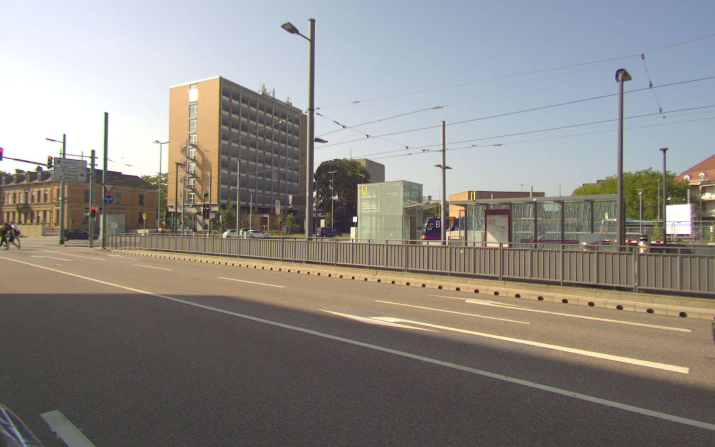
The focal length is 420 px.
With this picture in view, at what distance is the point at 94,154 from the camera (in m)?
30.5

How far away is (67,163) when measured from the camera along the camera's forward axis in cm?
2898

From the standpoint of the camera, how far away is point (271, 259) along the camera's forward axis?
1655 cm

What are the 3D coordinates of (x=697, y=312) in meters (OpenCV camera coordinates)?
(6.22, 1.58, 7.89)

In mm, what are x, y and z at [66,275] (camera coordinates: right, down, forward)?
(-8515, 1480, 12130)

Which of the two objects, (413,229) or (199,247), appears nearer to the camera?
(199,247)

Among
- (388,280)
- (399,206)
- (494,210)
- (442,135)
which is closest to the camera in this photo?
(388,280)

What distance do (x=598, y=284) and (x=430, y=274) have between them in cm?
414

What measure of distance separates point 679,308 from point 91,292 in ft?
39.1

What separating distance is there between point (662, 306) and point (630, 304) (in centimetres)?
51

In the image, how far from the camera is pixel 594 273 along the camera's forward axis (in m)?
9.41

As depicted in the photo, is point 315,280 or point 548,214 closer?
point 315,280

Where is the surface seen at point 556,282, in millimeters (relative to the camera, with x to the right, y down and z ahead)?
(4835, 1381, 10380)

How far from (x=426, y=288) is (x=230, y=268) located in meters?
8.79

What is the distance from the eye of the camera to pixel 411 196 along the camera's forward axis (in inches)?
1062

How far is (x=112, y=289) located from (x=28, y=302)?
167 centimetres

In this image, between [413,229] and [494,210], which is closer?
[494,210]

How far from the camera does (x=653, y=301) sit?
28.3ft

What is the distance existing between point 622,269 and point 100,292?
1121 cm

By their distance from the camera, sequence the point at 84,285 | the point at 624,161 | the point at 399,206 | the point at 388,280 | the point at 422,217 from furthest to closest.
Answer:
the point at 422,217 > the point at 399,206 > the point at 388,280 > the point at 84,285 > the point at 624,161

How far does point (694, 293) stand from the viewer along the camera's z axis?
8587 millimetres

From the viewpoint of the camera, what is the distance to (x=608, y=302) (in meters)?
8.72

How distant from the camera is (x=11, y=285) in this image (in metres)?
10.1
